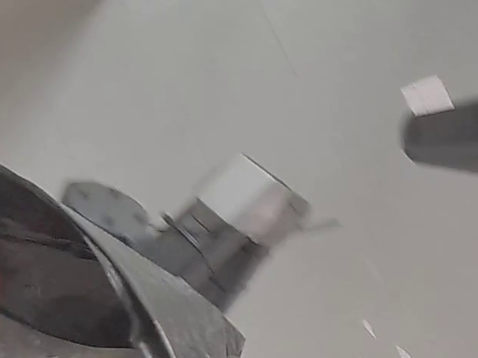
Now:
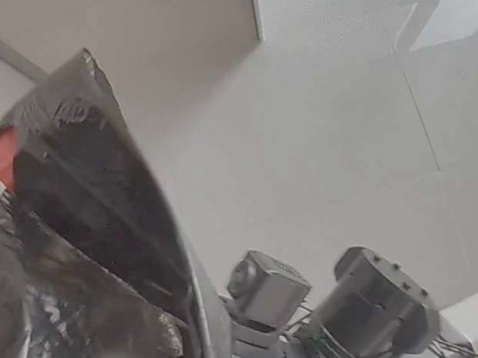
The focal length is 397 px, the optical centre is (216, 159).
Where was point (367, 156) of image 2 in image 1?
[229, 72]
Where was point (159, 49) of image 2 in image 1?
[20, 4]
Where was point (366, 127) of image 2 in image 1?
[224, 46]
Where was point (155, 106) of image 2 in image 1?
[26, 59]
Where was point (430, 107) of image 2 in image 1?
[281, 20]
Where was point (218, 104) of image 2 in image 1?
[84, 47]
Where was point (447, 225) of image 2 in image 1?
[310, 123]
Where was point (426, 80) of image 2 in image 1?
out of view
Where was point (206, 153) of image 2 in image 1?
[82, 95]
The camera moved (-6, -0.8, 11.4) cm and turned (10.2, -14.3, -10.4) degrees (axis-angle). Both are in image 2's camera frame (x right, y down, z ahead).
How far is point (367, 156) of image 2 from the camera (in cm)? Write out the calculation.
Match in image 1: (229, 72)
Lens distortion: too large to triangulate
Depth ~ 114.9 cm
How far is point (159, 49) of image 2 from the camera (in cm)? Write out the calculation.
Match in image 1: (20, 4)
Lens distortion: too large to triangulate
Depth ~ 121.7 cm
